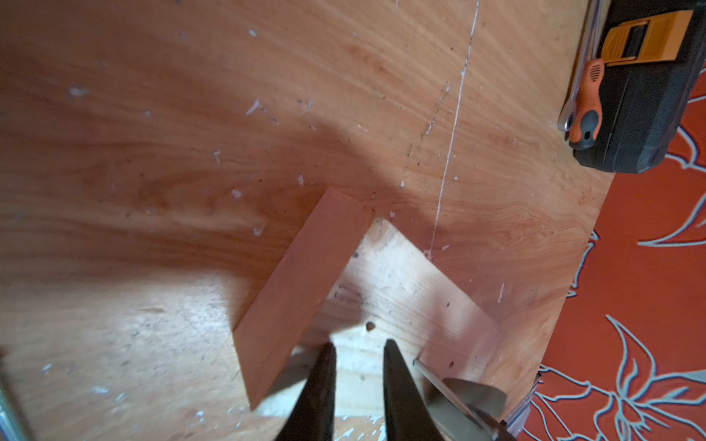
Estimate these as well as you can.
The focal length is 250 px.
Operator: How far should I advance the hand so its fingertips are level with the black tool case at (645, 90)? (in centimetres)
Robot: 21.4cm.
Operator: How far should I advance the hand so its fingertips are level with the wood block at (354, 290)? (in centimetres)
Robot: 0.9cm.
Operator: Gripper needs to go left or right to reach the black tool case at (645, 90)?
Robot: Right.
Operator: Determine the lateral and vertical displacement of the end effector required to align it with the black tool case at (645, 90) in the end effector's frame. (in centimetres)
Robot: Right: 29.4cm and up: 7.9cm.
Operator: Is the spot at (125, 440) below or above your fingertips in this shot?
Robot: Below.
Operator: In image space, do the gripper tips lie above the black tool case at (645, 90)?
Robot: No.
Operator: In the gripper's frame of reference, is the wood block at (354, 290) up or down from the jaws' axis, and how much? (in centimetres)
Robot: Up: 2.1cm.
